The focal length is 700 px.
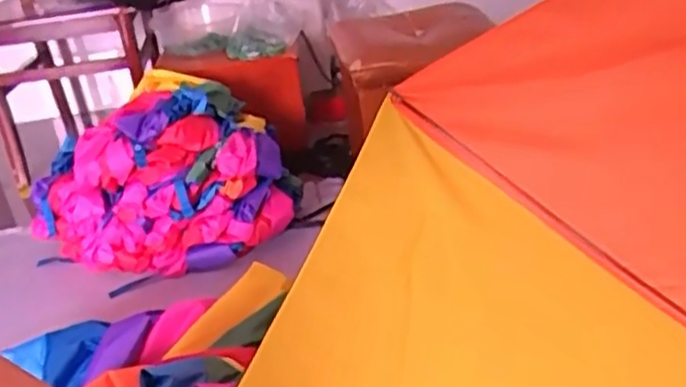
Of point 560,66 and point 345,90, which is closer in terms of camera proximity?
point 560,66

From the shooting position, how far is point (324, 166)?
1.600 meters

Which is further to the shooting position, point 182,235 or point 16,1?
point 16,1

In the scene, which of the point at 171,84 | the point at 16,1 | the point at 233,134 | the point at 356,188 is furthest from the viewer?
the point at 16,1

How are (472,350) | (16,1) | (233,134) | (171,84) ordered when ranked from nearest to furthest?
(472,350) < (233,134) < (171,84) < (16,1)

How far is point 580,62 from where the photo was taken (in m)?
0.375

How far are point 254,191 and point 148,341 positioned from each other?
1.254 feet

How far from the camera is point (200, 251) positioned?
1.305m

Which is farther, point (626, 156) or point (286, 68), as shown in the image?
point (286, 68)

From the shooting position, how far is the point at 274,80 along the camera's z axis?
1547 millimetres

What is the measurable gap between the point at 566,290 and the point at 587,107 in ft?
0.328

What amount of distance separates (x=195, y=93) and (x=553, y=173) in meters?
0.980

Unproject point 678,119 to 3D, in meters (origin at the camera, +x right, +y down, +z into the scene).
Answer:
(0.174, -0.038, 0.363)

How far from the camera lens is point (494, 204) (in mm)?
366

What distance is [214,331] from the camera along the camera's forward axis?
100.6cm

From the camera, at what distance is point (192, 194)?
1.261 m

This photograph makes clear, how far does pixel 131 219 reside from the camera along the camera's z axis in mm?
1286

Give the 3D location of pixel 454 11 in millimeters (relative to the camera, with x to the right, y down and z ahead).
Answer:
(231, -376, 1440)

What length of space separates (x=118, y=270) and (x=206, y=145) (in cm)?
30.3

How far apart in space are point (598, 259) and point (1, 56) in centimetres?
185.4

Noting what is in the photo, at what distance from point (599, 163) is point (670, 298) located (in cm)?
7.8

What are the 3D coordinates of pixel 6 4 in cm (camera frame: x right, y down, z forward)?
(-84.9, -47.6, 176.0)

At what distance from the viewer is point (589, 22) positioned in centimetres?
38.5
